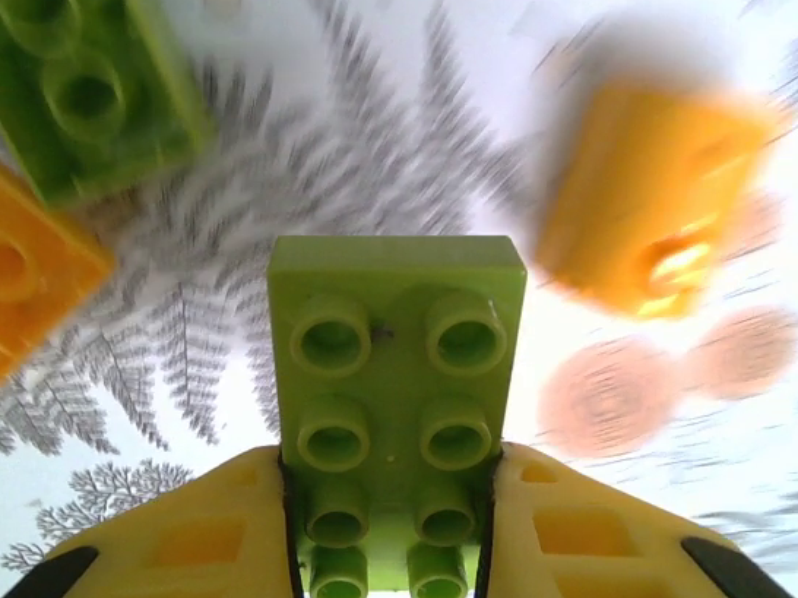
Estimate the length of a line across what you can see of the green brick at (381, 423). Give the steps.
Actual size ≈ 3.1 cm
Edges: (281, 423), (502, 423)
Apparent size = 502 − 281 = 221 px
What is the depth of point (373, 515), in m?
0.086
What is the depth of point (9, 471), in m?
0.147
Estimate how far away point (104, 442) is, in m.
0.146
